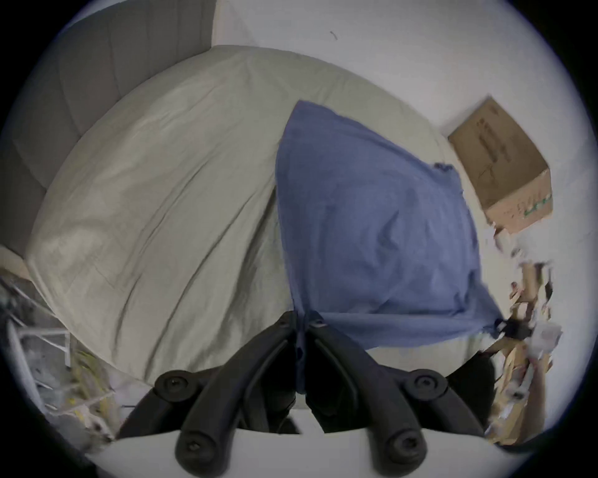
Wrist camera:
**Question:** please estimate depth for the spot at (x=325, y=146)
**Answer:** Along the camera's viewing axis, the spot at (x=325, y=146) is 27.7cm out.

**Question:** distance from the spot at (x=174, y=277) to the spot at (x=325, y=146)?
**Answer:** Between the spot at (x=174, y=277) and the spot at (x=325, y=146), the distance is 29.4cm.

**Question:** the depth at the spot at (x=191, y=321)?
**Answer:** The spot at (x=191, y=321) lies at roughly 14.2cm from the camera.

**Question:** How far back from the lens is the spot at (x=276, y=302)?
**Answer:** From the lens, the spot at (x=276, y=302) is about 17.4cm away.

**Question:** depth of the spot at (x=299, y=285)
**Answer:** The distance between the lens and the spot at (x=299, y=285) is 18.8cm.

